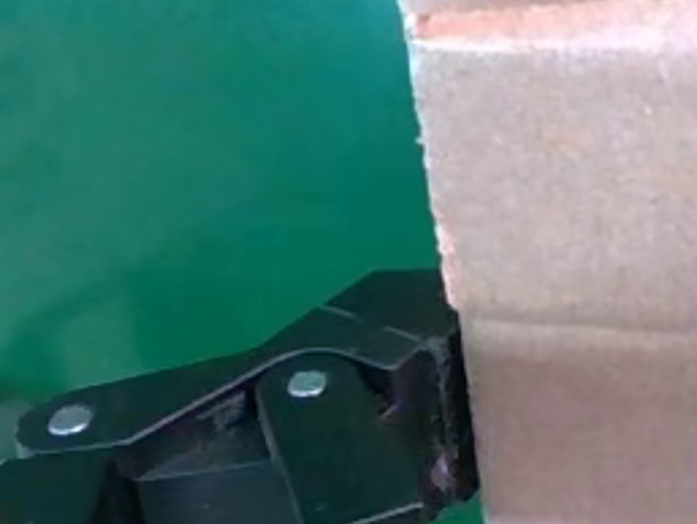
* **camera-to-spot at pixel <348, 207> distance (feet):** 4.6
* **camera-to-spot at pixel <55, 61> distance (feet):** 5.1
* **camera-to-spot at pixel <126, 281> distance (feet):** 5.5
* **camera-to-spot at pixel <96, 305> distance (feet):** 5.7
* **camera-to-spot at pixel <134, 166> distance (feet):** 5.1
